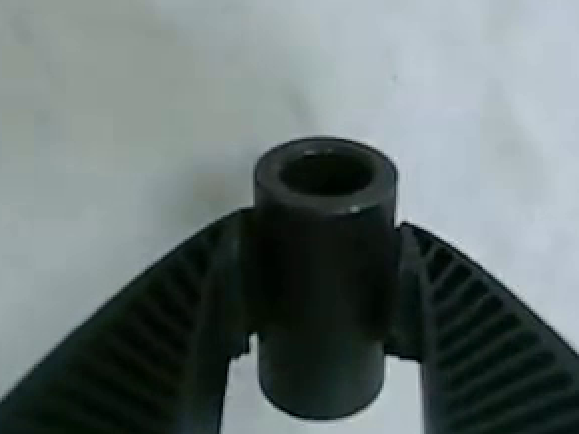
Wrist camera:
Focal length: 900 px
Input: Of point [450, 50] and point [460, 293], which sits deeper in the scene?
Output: Point [450, 50]
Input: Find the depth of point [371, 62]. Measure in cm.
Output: Roughly 13.9 centimetres
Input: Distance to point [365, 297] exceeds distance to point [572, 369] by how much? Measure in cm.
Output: Roughly 2.1 centimetres
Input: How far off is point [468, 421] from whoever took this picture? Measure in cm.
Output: Roughly 9.4 centimetres
